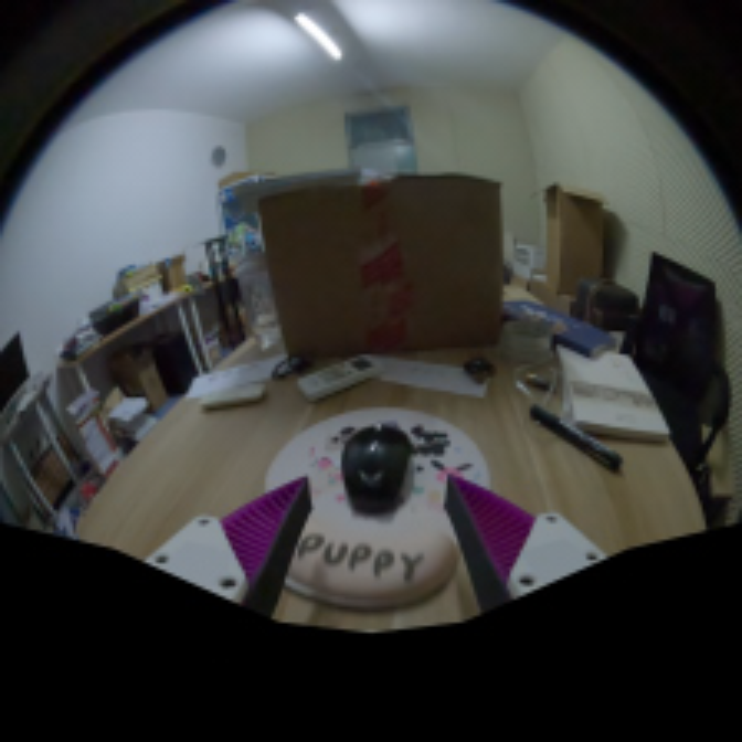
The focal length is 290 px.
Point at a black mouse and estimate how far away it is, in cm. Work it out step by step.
Location: (375, 462)
Opposite edges: (342, 470), (409, 470)
Span in pixels = 409 - 342 = 67 px
Actual span ≈ 6.1 cm
Distance = focal length · actual span / span in pixels = 290 · 6.1 / 67 = 26.4 cm
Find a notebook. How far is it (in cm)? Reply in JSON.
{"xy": [614, 402], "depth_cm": 29.1}
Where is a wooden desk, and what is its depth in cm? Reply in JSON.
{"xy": [200, 465], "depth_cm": 31.1}
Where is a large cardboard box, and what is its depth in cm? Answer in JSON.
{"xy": [382, 260], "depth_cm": 46.0}
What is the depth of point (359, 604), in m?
0.16
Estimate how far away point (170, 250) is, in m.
2.23
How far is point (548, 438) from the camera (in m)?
0.29
